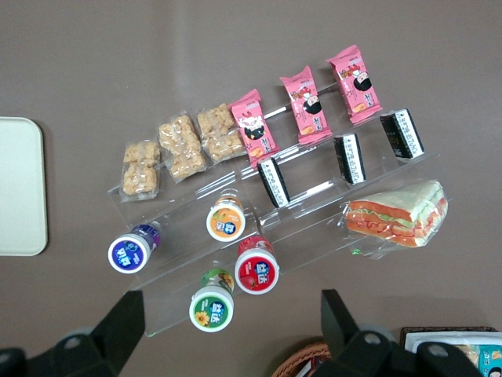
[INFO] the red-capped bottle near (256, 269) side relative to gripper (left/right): Right.
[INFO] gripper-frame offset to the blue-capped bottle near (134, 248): 16.1 cm to the left, 6.5 cm down, 26.4 cm forward.
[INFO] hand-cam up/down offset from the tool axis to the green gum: 11.3 cm down.
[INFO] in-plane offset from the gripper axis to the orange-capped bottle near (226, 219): 3.1 cm to the left, 2.4 cm down.
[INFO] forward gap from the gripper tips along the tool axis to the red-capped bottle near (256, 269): 20.9 cm.
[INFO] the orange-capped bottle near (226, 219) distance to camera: 42.5 cm.
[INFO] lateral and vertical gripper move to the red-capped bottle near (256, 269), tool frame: 1.2 cm to the right, 7.3 cm down.
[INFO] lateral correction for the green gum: Left.
